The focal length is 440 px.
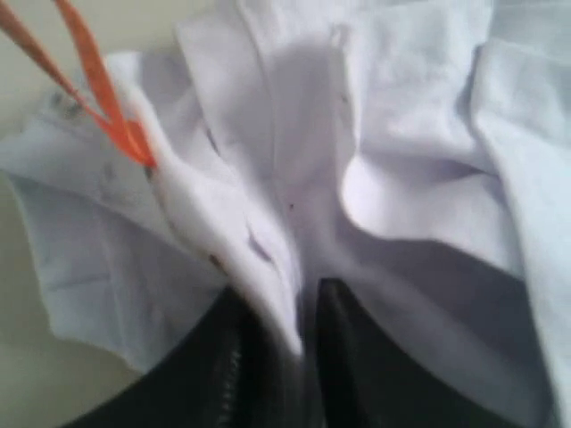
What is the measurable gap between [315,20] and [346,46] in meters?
0.015

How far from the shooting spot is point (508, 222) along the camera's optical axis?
0.383ft

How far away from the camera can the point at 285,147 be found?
0.131 meters

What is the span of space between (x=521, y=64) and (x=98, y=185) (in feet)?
0.435

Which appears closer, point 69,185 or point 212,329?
point 212,329

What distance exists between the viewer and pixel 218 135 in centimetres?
12.9

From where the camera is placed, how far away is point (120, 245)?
0.130m

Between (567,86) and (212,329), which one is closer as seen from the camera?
(212,329)

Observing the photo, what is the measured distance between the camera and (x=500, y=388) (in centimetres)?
11.5

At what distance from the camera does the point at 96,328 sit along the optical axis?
126 mm

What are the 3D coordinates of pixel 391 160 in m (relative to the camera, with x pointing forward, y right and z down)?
(0.128, 0.031, -0.010)

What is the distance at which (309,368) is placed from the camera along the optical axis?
0.115 metres

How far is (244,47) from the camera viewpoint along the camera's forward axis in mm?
136

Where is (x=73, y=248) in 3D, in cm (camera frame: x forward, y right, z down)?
(13.2, -6.3, 1.6)

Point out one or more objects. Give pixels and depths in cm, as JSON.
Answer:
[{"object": "T-shirt", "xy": [401, 134], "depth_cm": 12.5}]

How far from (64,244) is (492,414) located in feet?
0.389

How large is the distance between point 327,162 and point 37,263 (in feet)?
0.295
